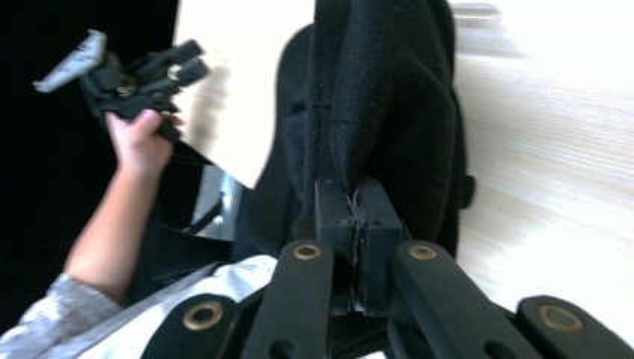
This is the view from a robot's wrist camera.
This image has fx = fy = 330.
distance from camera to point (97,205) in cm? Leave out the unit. 125.9
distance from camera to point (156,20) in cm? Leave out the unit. 111.3
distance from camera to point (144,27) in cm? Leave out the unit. 109.9
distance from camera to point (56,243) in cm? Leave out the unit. 122.3
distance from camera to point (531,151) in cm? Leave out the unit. 20.7
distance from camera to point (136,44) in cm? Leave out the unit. 110.8
